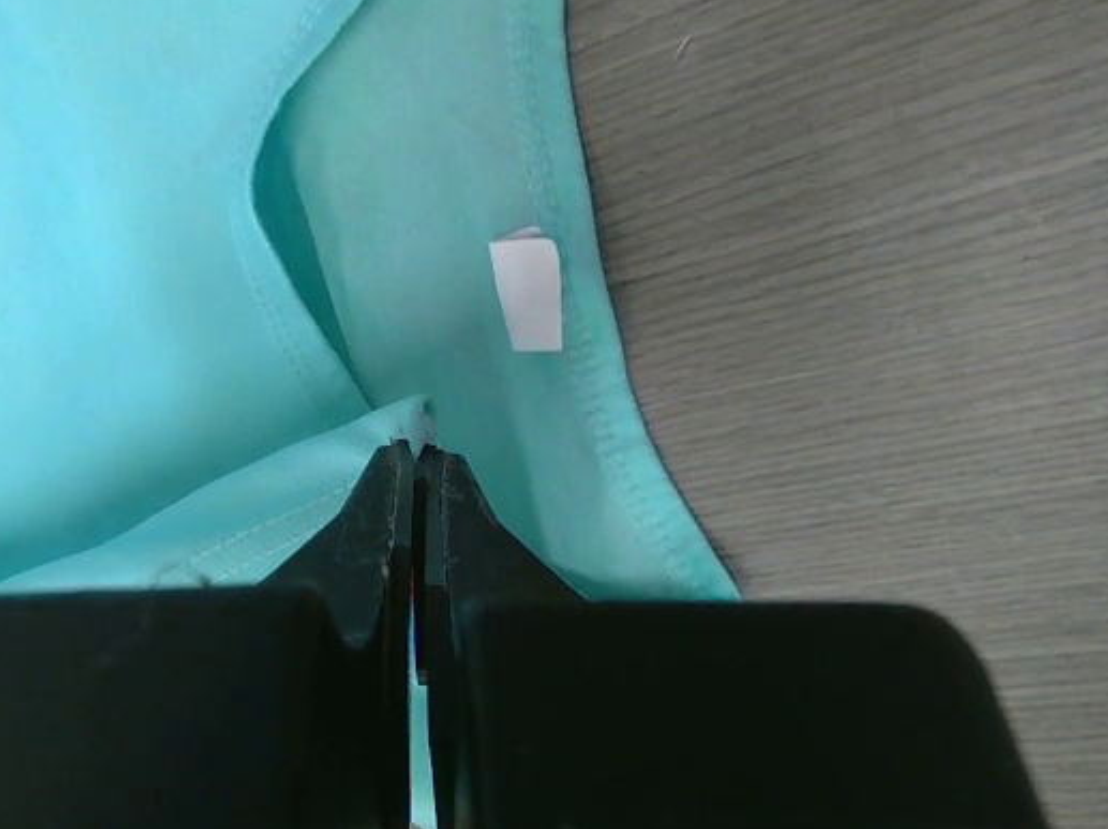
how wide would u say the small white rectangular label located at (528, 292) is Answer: 0.015 m
